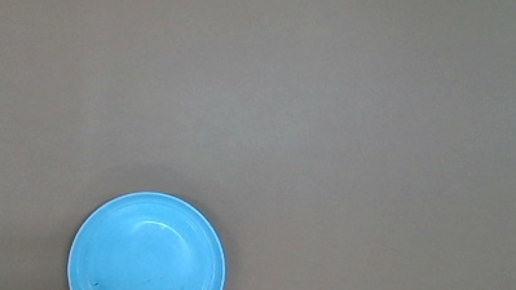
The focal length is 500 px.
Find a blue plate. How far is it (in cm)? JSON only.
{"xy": [146, 271], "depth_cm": 65.0}
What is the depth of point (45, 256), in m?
0.651
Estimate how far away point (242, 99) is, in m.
0.661
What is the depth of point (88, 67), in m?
0.654
